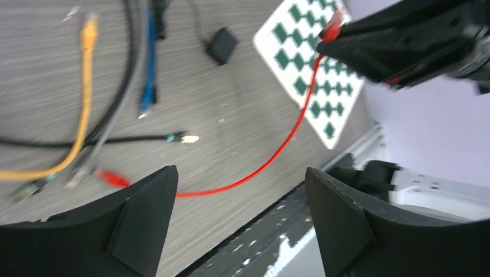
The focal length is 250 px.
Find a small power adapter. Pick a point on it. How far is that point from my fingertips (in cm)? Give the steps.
Where the fingertips would meet: pixel (239, 169), depth: about 14.9 cm
Small power adapter: pixel (220, 48), depth: about 39.2 cm
Ahead = object depth - fingertip depth = 39.2 - 14.9 = 24.3 cm
Right of the fingertips: about -3.6 cm
Down from the fingertips: about -16.1 cm
Straight-line distance = sqrt(ahead^2 + right^2 + down^2) = sqrt(24.3^2 + (-3.6)^2 + (-16.1)^2) = 29.4 cm
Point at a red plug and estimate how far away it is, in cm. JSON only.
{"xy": [107, 175], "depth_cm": 30.9}
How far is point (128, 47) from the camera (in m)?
0.330
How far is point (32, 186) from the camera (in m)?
0.263
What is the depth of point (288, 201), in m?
0.525
